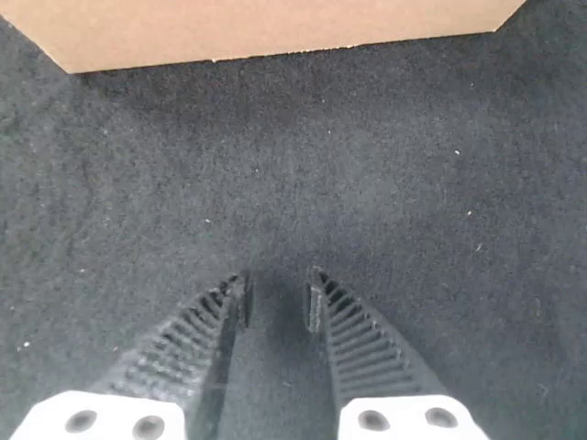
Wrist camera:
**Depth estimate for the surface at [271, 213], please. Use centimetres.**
approximately 16.8cm

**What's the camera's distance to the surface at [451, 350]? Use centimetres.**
approximately 16.6cm

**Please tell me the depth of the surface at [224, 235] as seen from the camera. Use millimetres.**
approximately 165mm

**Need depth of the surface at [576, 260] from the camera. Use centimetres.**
approximately 17.3cm

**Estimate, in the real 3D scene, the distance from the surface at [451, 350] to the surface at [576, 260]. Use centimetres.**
approximately 6.5cm

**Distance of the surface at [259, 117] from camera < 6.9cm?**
no

